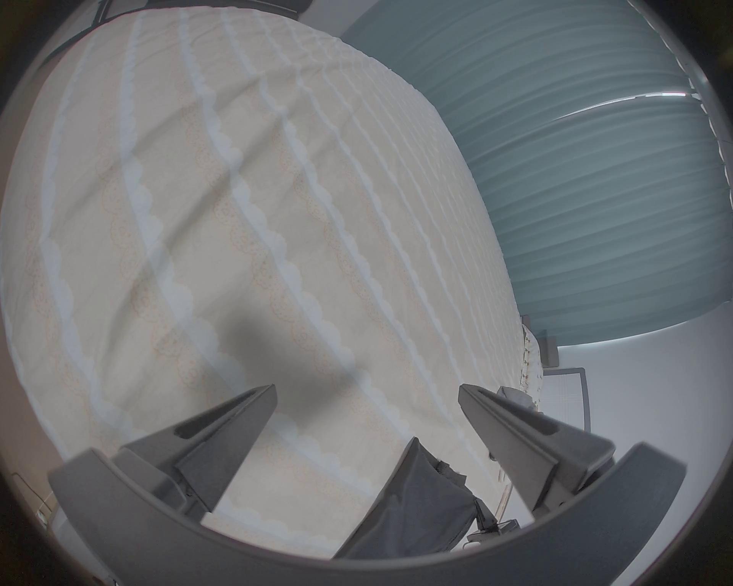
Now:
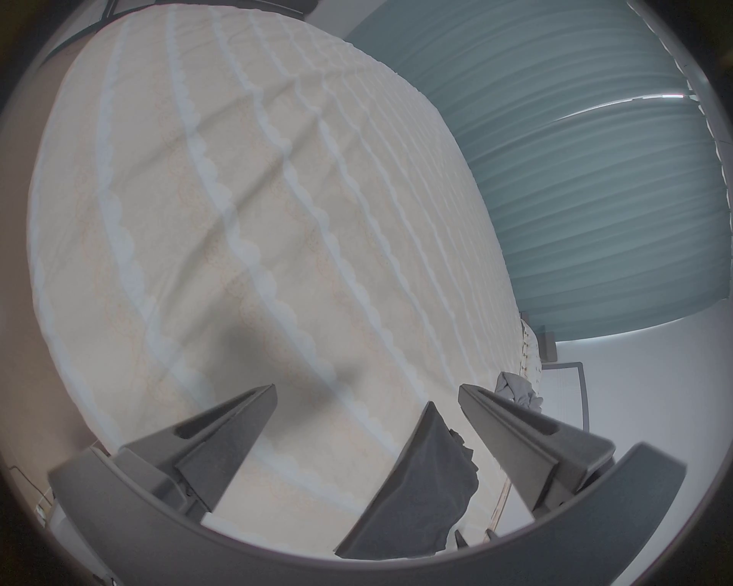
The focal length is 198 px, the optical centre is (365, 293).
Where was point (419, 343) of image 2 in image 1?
[404, 377]
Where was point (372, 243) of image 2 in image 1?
[345, 267]
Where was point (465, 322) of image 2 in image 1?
[461, 342]
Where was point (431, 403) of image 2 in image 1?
[416, 439]
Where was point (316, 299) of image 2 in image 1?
[269, 345]
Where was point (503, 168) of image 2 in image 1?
[504, 168]
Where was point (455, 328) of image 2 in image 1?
[448, 351]
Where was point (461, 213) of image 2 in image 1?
[459, 219]
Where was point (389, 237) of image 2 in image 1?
[369, 256]
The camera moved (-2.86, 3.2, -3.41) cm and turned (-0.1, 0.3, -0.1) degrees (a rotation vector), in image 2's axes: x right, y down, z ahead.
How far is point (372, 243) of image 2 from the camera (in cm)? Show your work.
Match in image 1: (345, 267)
Lens distortion: small
Without the rotation = (345, 267) rotated by (0.1, -0.3, 0.1) degrees = (344, 267)
Parallax in x = 344 − 372 = -28 px
Pixels from centre = 344 − 365 = -21 px
Depth = (focal length × move right − pixels from centre × move ahead) ÷ parallax = (198 × (-2.86) − (-21) × (-3.41)) ÷ (-28) = (-566.28 − 71.61) ÷ (-28) = -637.89 ÷ (-28) = 22.8 cm
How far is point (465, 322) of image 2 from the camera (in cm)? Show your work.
Match in image 1: (461, 342)
Lens distortion: too large to triangulate
Depth ≈ 38.5 cm
